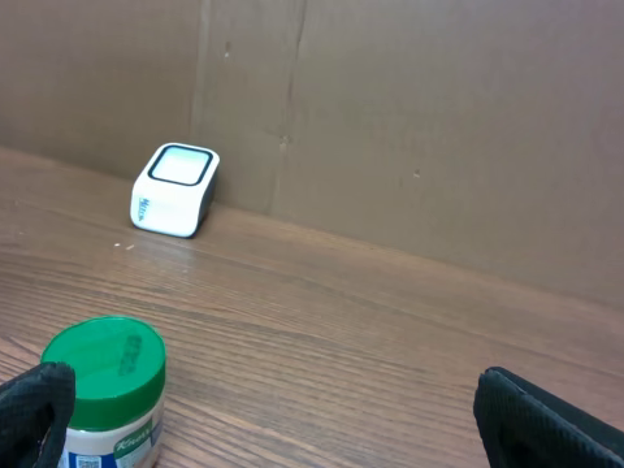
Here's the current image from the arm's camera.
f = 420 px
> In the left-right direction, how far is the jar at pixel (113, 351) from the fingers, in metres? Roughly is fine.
left by 0.09
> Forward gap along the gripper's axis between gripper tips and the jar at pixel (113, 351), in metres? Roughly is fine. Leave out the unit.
0.11
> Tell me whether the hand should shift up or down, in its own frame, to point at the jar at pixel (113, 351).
down
